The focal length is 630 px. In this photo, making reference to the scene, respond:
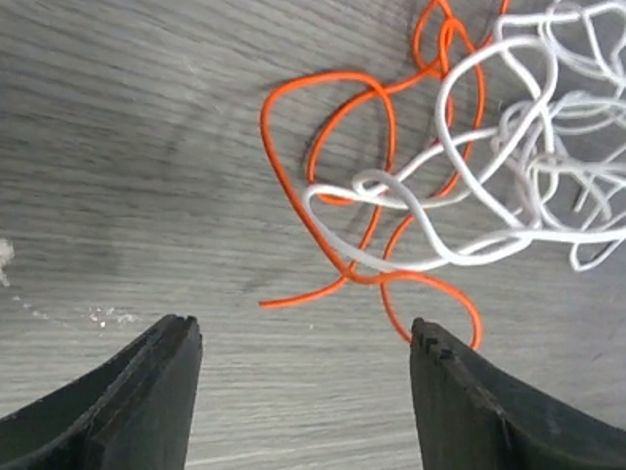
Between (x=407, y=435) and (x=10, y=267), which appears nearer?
(x=10, y=267)

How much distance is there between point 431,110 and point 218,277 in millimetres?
87

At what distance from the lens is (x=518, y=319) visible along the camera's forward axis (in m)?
0.292

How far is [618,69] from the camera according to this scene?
251mm

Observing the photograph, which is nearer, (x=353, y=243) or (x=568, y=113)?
(x=353, y=243)

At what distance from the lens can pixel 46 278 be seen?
0.152 metres

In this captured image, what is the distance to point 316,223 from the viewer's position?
7.36 inches

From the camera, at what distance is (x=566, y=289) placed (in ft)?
1.004

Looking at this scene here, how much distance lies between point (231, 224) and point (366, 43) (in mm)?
64

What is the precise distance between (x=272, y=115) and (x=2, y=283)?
0.261ft

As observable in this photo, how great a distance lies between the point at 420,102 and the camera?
0.199 m

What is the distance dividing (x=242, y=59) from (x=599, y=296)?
255 mm

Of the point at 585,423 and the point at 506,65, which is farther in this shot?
the point at 506,65

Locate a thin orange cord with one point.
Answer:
(391,130)

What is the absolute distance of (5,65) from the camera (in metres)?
0.128

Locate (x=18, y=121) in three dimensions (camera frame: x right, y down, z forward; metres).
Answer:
(-0.063, -0.024, 0.134)

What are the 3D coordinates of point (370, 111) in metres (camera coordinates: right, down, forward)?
(0.017, -0.037, 0.189)

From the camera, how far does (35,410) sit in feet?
0.296
